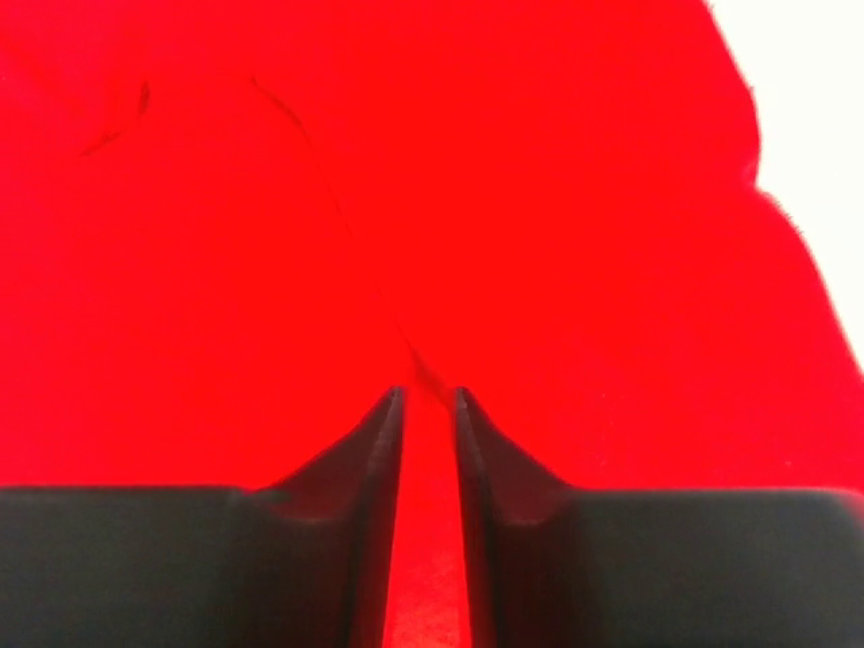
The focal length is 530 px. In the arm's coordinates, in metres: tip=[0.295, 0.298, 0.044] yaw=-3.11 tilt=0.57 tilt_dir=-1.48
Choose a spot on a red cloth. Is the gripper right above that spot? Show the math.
Red cloth: pixel (247, 185)
Where the gripper would land: (429, 385)
Offset right in the image ≈ -0.052 m
Offset up in the image ≈ 0.058 m
Image right, in the arm's axes = (cos(yaw), sin(yaw)) = (cos(-3.11), sin(-3.11)) = (-1.000, -0.032)
Image up, in the arm's axes = (-sin(yaw), cos(yaw)) = (0.032, -1.000)
Move = offset right × image right + offset up × image up = -0.052 × (-1.000, -0.032) + 0.058 × (0.032, -1.000) = (0.054, -0.056) m
Target = tip + move = (0.295, 0.298) + (0.054, -0.056) = (0.349, 0.242) m
Distance to move = √(0.054² + (-0.056)²) = 0.078 m
Lined up (within 0.02 m)? 0.078 ≥ 0.02, so no
